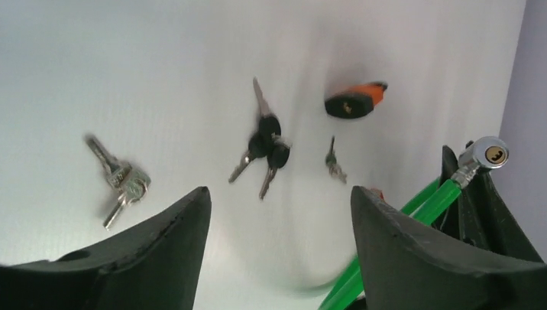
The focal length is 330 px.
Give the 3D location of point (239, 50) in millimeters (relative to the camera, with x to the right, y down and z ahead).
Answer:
(-27, -83, 260)

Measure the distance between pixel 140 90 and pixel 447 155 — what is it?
242 millimetres

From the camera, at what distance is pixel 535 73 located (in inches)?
27.37

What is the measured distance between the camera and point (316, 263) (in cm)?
36.8

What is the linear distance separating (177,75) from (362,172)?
0.824ft

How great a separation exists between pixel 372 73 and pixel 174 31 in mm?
235

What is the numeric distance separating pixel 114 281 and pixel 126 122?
169mm

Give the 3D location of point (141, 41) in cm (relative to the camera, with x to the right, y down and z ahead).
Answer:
(-8.5, -7.3, 21.4)

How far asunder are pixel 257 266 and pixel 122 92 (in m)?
0.195

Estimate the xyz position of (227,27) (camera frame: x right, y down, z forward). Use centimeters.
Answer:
(-3.5, -9.7, 25.1)

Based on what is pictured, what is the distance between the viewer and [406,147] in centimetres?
45.4

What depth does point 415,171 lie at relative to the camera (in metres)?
0.483

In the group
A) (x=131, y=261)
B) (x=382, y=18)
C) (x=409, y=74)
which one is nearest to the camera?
(x=131, y=261)

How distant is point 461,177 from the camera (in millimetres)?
229

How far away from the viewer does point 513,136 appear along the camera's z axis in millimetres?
720

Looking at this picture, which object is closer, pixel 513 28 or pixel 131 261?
pixel 131 261

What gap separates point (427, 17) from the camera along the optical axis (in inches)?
17.03

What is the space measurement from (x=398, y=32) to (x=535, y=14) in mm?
548

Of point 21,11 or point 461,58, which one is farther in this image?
point 461,58

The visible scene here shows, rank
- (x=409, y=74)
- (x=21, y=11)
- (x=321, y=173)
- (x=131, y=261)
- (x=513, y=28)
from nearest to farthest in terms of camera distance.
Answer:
1. (x=131, y=261)
2. (x=21, y=11)
3. (x=321, y=173)
4. (x=409, y=74)
5. (x=513, y=28)

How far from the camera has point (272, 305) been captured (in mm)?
333

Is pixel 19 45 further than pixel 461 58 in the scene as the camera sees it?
No

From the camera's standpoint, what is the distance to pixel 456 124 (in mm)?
551
